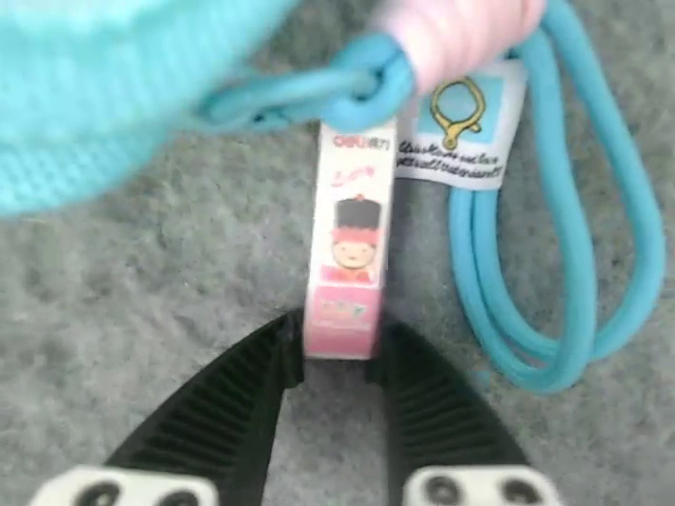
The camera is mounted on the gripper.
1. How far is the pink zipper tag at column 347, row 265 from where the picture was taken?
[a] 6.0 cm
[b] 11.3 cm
[b] 11.3 cm
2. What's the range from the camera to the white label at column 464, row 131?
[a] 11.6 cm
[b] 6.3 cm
[a] 11.6 cm
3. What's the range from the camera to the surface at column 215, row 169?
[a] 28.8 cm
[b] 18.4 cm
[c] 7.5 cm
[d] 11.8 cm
[d] 11.8 cm
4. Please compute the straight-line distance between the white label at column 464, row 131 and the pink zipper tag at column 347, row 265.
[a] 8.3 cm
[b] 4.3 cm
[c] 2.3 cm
[b] 4.3 cm
